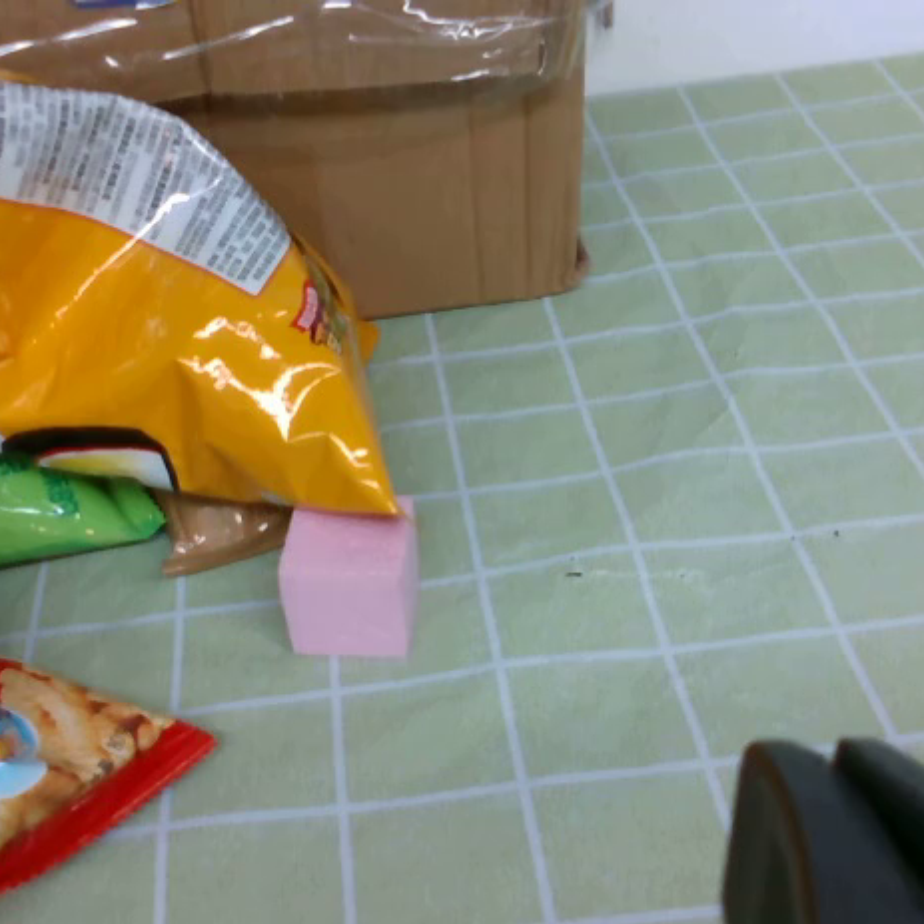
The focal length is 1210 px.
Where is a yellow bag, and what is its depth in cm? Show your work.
Location: (44, 258)
Endpoints: (19, 448), (95, 92)
Size in the image = sqrt((95 - 19)^2 + (448 - 92)^2) = 364 px
Actual size ≈ 10.9 cm
Distance from the camera = focal length * actual size / size in the image = 1210 * 10.9 / 364 = 36.2 cm
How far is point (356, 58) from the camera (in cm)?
42.1
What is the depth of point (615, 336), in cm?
48.0
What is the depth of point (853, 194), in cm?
53.6
